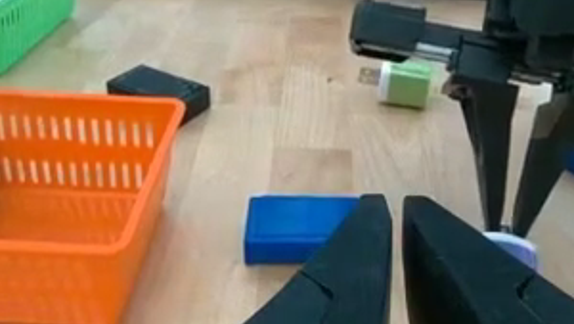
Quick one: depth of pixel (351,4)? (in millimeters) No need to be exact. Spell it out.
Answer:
Five hundred eighty-one millimetres.
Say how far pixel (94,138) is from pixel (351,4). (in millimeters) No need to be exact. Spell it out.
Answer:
Three hundred thirty-two millimetres.
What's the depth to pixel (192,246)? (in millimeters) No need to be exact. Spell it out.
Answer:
Three hundred fourteen millimetres.
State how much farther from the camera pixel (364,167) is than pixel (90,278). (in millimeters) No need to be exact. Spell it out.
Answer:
One hundred twenty-nine millimetres.
